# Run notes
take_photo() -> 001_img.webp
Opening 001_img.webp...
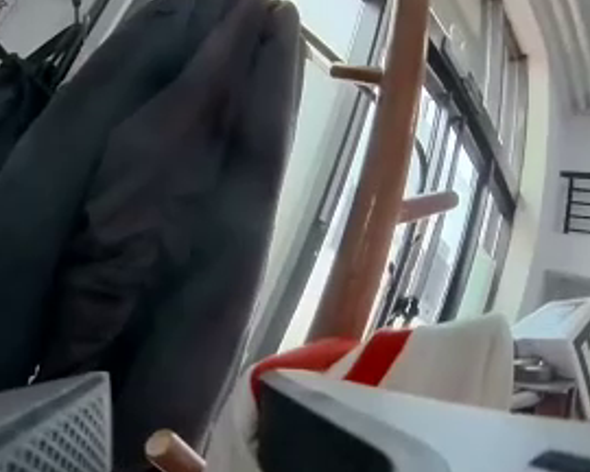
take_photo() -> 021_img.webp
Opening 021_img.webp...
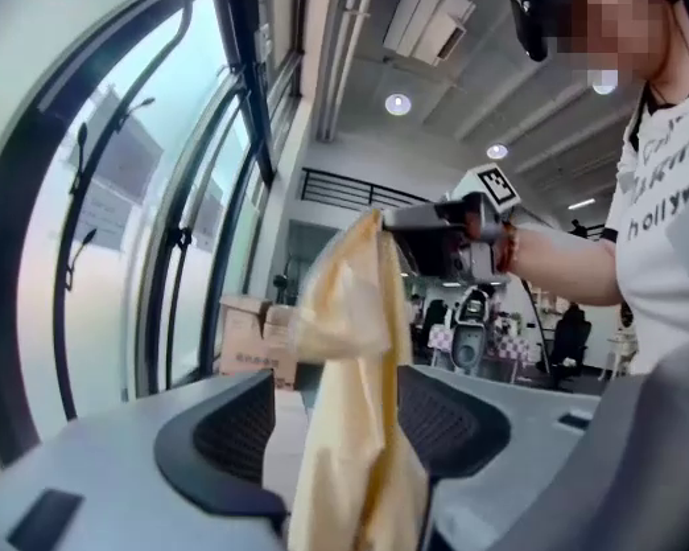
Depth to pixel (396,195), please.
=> 4.55 metres
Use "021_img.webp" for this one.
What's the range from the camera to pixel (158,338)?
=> 0.85 metres
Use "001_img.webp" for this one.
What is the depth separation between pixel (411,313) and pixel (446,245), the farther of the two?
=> 0.43 metres
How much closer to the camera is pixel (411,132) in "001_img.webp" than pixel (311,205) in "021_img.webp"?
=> 3.81 metres
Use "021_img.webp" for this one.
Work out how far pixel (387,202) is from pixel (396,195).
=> 0.32 metres
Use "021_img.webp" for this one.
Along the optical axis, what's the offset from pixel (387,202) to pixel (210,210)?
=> -3.20 metres
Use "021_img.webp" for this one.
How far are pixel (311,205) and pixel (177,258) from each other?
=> 3.41 metres
